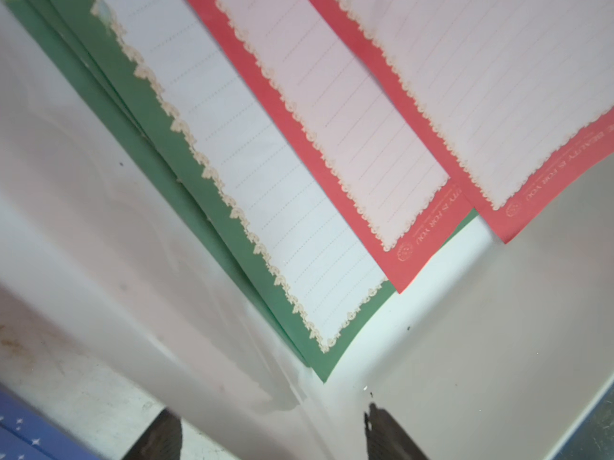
**Question:** Advance the TCP 5.2 cm along its approach direction: would it remain short of the red-bordered sheet at (397, 199)?
**Answer:** yes

**Question:** Advance the TCP 6 cm along its approach direction: would it remain short of the stationery paper at (530, 69)?
**Answer:** yes

**Question:** On which side, left or right, of the fingers is the stationery paper at (530, 69)?
**Answer:** right

